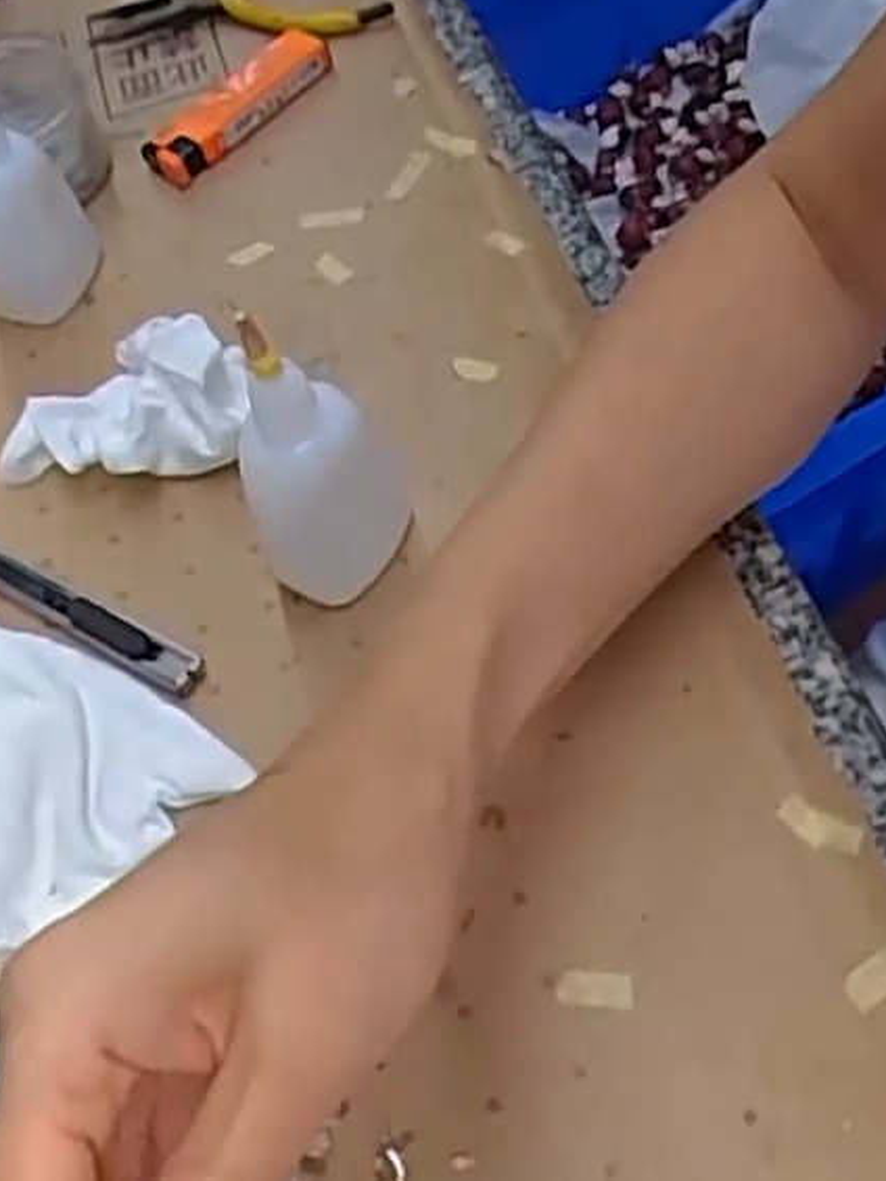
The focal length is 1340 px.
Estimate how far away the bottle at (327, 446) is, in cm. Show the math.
Endpoints: (242, 311), (344, 605)
True size ≈ 8.2 cm
Size in the image = sqrt((344 - 242)^2 + (605 - 311)^2) = 311 px
Distance = focal length * true size / size in the image = 1340 * 8.2 / 311 = 35.3 cm
